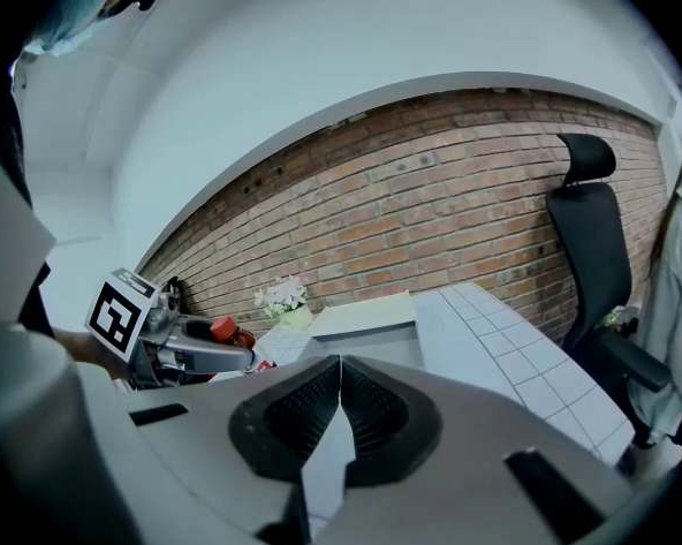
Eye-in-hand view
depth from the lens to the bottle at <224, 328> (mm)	184
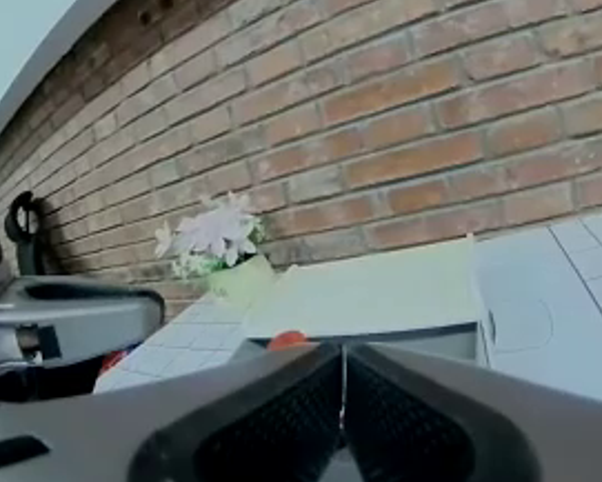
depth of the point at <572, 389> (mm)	211
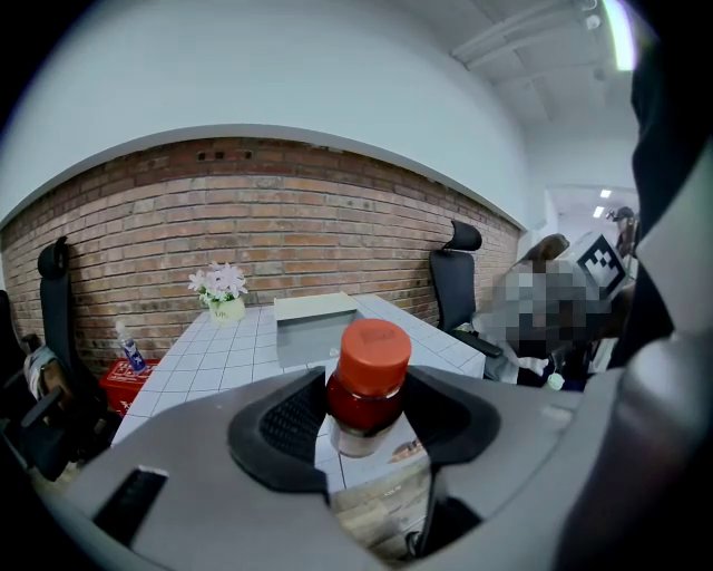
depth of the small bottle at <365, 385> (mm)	62
